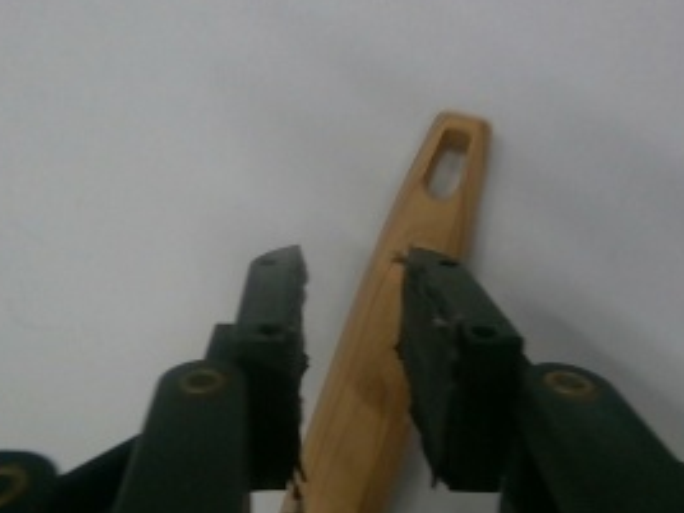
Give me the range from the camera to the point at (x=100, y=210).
16.9 centimeters
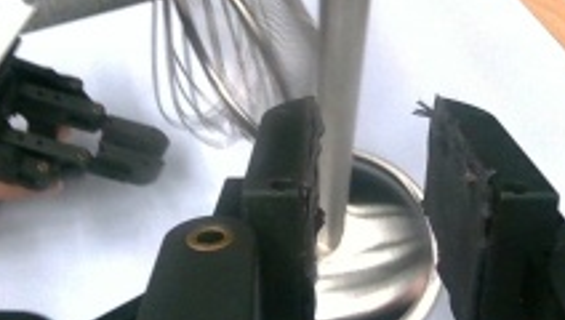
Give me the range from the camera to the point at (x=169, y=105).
44.2 centimeters
